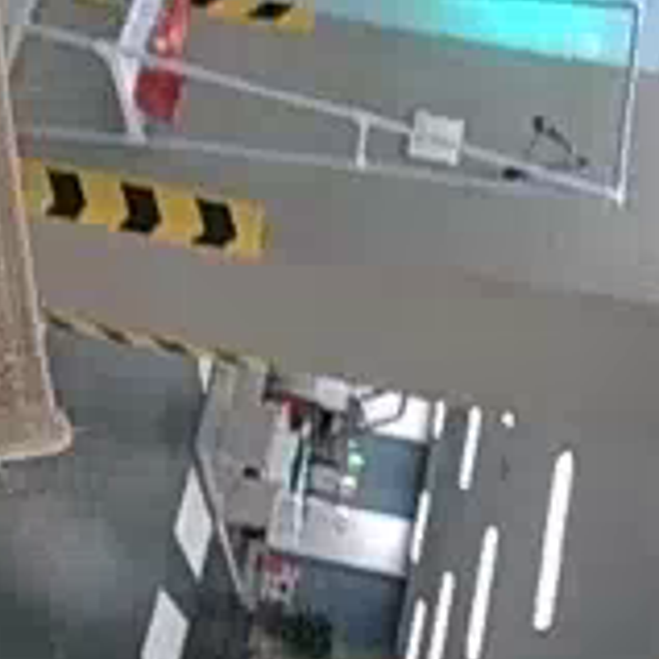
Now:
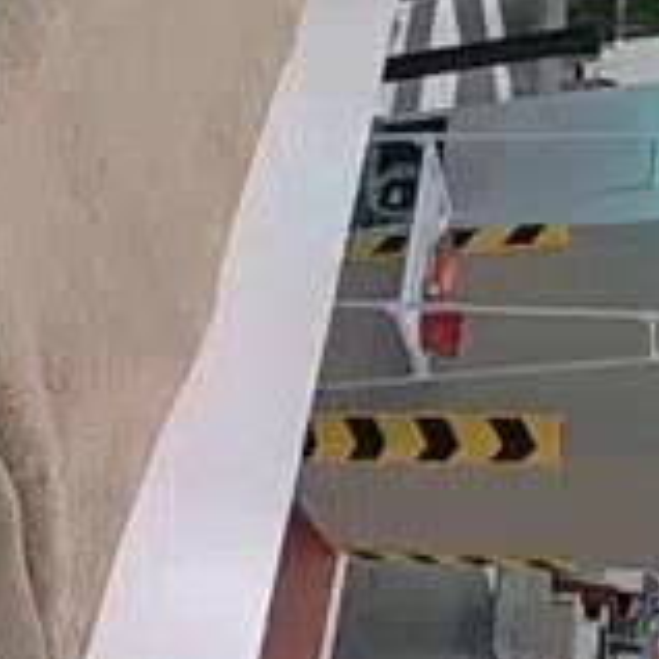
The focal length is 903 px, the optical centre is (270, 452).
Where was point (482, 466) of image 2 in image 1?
[184, 246]
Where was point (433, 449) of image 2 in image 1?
[135, 219]
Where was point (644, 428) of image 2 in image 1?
[340, 234]
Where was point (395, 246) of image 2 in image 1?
out of view
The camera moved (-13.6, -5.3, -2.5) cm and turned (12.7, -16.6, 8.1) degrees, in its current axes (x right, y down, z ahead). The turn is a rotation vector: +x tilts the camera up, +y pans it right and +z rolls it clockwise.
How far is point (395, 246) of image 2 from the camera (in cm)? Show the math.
In image 1: out of view, so can't triangulate
Estimated depth ≈ 261.3 cm
